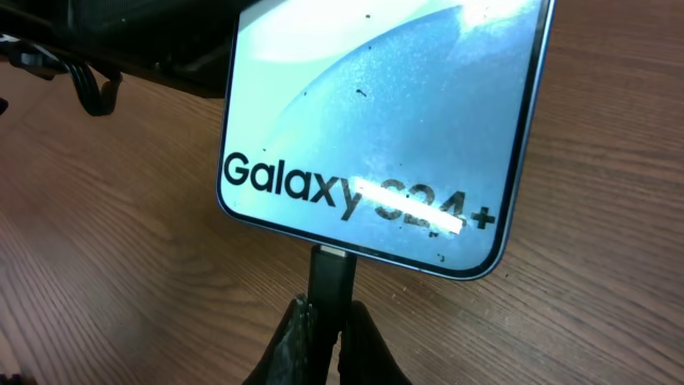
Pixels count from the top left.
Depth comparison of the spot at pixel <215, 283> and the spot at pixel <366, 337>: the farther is the spot at pixel <215, 283>.
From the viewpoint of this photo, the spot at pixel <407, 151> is 3in away.
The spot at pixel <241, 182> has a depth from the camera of 3in.
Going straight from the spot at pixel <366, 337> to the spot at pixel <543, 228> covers 10in.
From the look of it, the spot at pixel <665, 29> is 13in from the camera.
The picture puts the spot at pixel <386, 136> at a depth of 3in.
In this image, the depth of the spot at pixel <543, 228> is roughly 11in.
